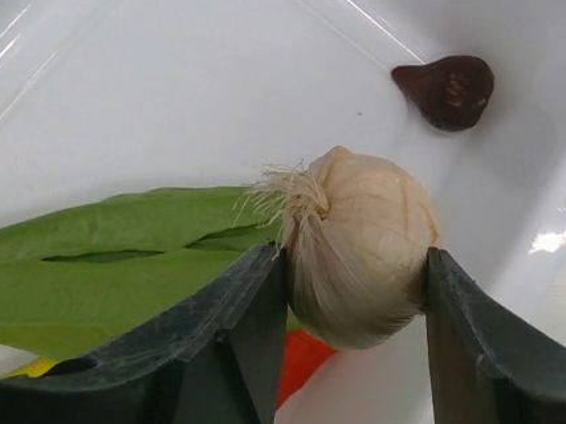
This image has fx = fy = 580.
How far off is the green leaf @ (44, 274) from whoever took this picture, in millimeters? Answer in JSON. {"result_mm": 291}
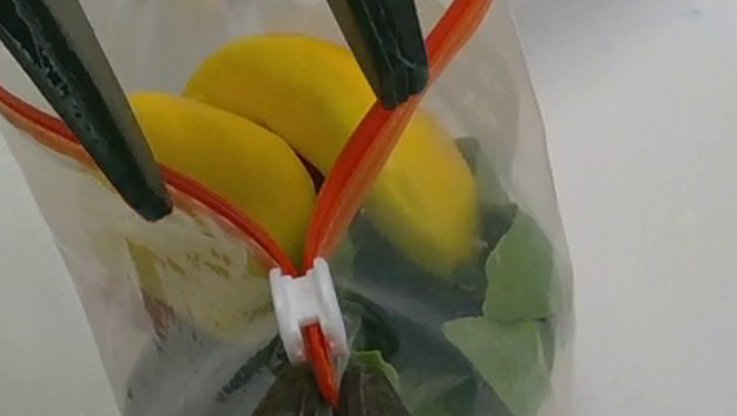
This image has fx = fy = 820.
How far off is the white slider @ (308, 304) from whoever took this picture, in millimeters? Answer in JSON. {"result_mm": 131}
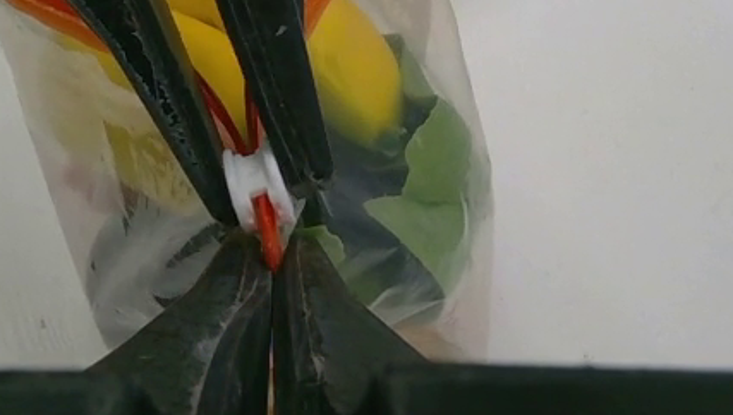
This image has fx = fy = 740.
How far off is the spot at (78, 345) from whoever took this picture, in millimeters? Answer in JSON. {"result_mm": 345}
